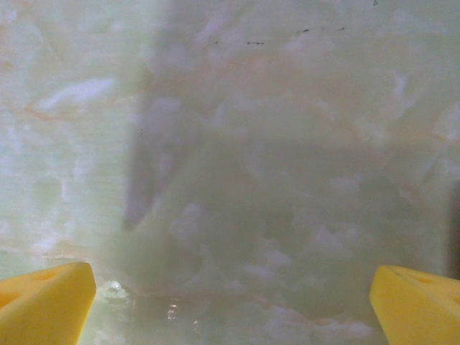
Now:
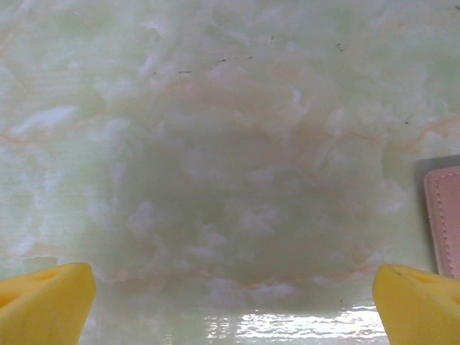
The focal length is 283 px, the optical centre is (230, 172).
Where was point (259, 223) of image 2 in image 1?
[335, 243]
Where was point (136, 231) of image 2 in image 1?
[179, 238]
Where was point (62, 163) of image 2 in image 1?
[96, 148]
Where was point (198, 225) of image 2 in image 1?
[256, 239]
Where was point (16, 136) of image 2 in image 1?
[44, 111]
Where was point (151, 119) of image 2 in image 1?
[207, 101]
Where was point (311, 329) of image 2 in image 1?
out of view
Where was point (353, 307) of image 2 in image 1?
out of view
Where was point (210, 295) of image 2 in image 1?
[265, 325]
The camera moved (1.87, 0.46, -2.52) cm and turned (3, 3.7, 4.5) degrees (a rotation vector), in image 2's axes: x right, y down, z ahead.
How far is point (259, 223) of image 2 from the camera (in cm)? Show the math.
Same point in image 1: (335, 243)
Lens distortion: small
With the camera's turn undone = (335, 243) rotated by (-3, -3.7, -4.5) degrees = (322, 249)
Disparity in x = 322 - 259 = 63 px
Pixels from centre = 322 - 230 = 92 px
Depth = (focal length * move right - pixels from centre * move ahead) / disparity = (283 * 1.87 - 92 * (-2.52)) / 63 = (529.21 - (-231.84)) / 63 = 761.05 / 63 = 12.1 cm
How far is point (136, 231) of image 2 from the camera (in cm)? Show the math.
Same point in image 1: (179, 238)
Lens distortion: small
With the camera's turn undone = (179, 238) rotated by (-3, -3.7, -4.5) degrees = (165, 259)
Disparity in x = 165 - 136 = 29 px
Pixels from centre = 165 - 230 = -65 px
Depth = (focal length * move right - pixels from centre * move ahead) / disparity = (283 * 1.87 - (-65) * (-2.52)) / 29 = (529.21 - 163.8) / 29 = 365.41 / 29 = 12.6 cm
